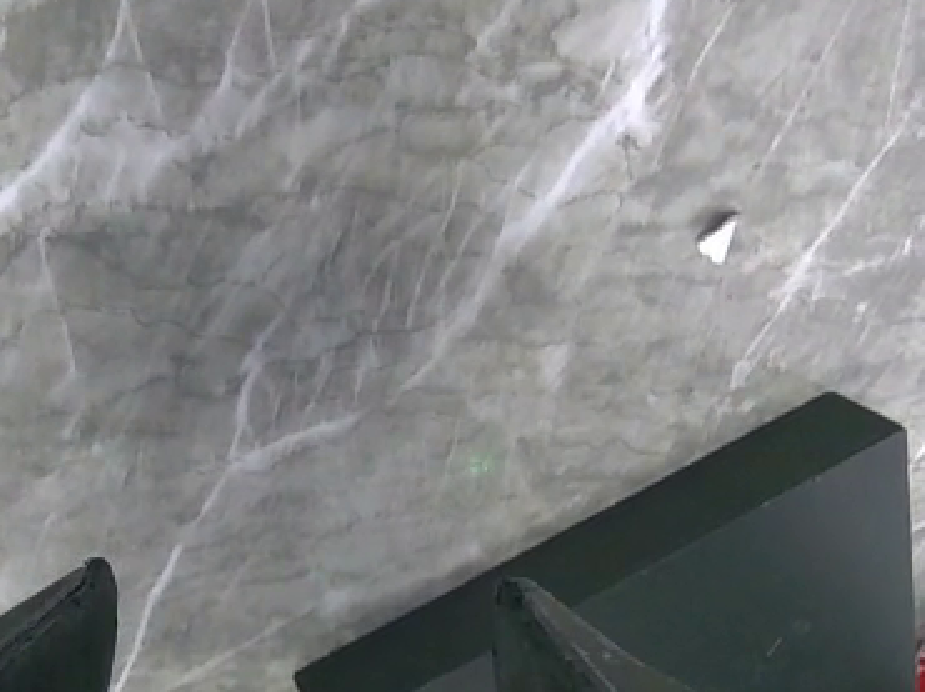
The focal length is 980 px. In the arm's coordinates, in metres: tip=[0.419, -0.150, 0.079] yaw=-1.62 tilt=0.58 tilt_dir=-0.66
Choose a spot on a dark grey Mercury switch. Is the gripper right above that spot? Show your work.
Dark grey Mercury switch: at (753, 573)
Where the gripper would land: (207, 442)
Offset right in the picture ≈ 0.128 m
Offset up in the picture ≈ -0.042 m
Picture right, in the arm's axes = (cos(yaw), sin(yaw)) = (cos(-1.62), sin(-1.62)) = (-0.049, -0.999)
Picture up, in the arm's axes = (-sin(yaw), cos(yaw)) = (0.999, -0.049)
Move = offset right · picture right + offset up · picture up = 0.128 · (-0.049, -0.999) + (-0.042) · (0.999, -0.049) = (-0.048, -0.126) m
Target = tip + move = (0.419, -0.150) + (-0.048, -0.126) = (0.371, -0.276) m
Length of the move = √((-0.048)² + (-0.126)²) = 0.135 m
Lined up (within 0.02 m)? 0.135 ≥ 0.02, so no
